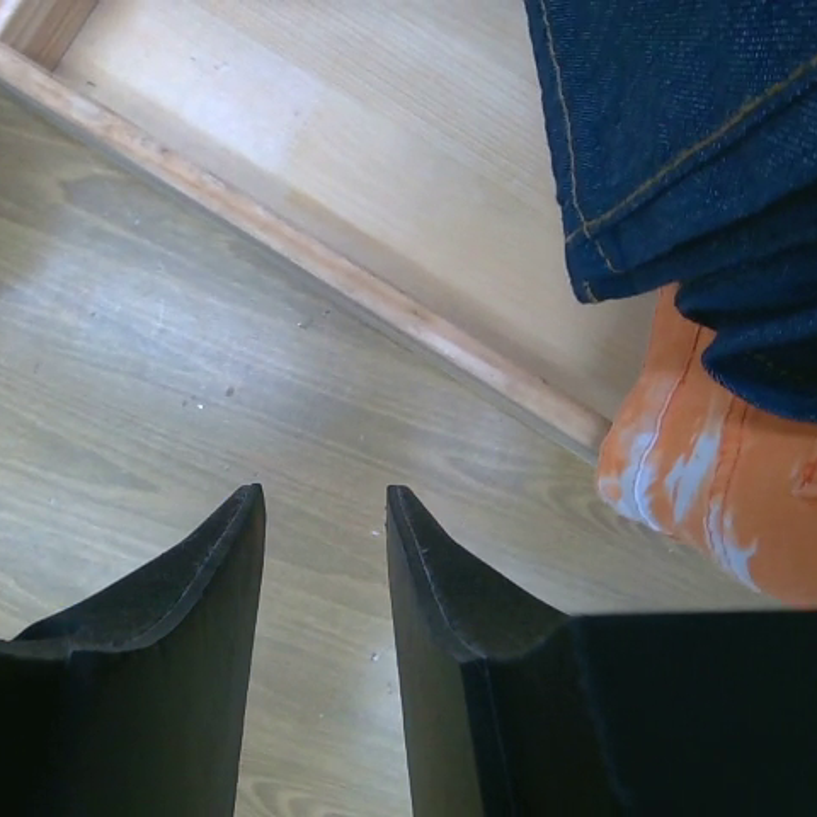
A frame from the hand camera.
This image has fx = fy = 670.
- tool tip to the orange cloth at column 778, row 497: 126 millimeters.
